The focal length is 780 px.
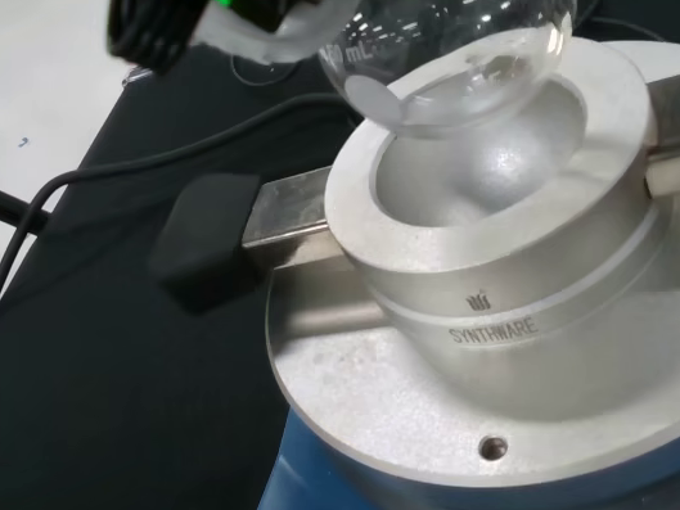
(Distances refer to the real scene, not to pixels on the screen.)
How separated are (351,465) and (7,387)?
0.997 feet

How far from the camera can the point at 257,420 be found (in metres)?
0.324

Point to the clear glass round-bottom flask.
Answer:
[450, 39]

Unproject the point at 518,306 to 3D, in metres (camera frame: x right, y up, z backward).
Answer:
(0.038, -0.011, -0.168)

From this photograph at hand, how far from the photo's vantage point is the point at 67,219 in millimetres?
528

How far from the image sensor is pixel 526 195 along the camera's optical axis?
0.184 m

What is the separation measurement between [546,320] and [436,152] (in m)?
0.054

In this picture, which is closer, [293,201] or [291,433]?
[293,201]

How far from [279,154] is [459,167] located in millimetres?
269

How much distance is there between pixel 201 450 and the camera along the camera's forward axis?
327 mm

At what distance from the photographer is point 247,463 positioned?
31.1 cm

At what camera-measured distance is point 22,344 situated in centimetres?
44.8

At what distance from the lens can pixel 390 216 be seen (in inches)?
7.25

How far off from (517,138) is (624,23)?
0.776 ft

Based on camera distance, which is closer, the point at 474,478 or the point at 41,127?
the point at 474,478

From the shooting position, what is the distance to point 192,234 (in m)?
0.221

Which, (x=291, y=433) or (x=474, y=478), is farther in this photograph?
(x=291, y=433)

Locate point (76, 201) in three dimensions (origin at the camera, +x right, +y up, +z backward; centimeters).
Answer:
(-18.1, 3.7, -53.9)
